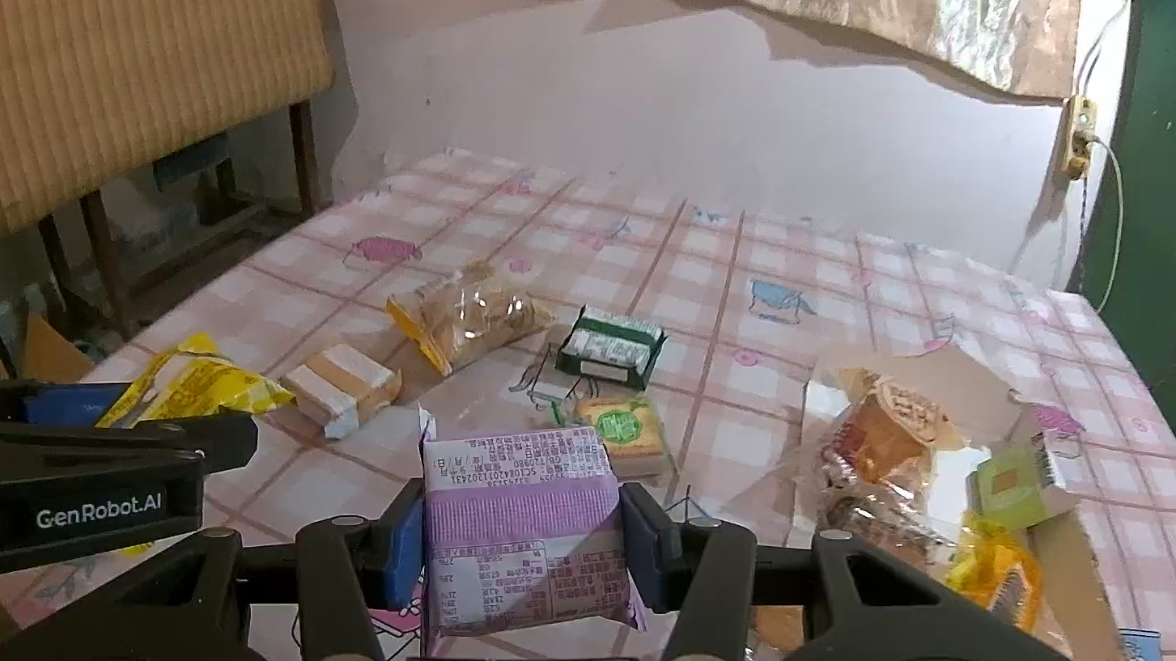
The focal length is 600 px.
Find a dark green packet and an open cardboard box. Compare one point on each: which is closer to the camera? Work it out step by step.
Dark green packet: at (610, 346), depth ≈ 35.5 cm
Open cardboard box: at (983, 391), depth ≈ 30.3 cm
Comparison: 30.3 < 35.5
Closer to the camera: open cardboard box
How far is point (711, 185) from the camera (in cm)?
106.3
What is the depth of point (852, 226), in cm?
99.8
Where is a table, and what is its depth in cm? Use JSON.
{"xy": [804, 290], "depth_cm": 46.8}
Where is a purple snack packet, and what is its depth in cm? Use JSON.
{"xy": [521, 524], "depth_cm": 11.7}
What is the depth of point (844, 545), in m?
0.080
